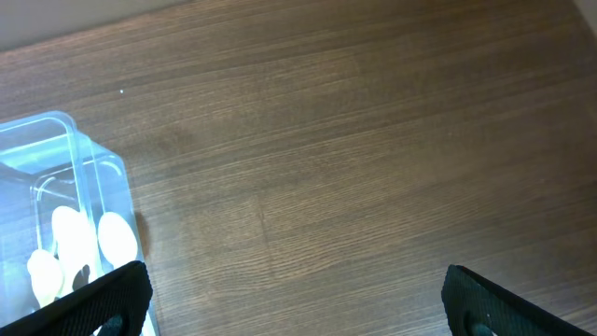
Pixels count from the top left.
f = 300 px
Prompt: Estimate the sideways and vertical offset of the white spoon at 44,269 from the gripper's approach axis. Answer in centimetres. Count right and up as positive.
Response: [-26.4, -15.6]

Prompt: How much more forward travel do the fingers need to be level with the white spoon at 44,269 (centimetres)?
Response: 16.7

